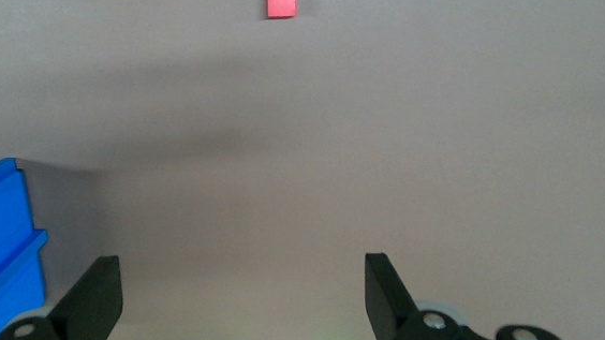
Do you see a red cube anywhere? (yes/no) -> Yes.
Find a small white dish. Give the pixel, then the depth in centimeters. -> I can't tell, because I don't see any small white dish.
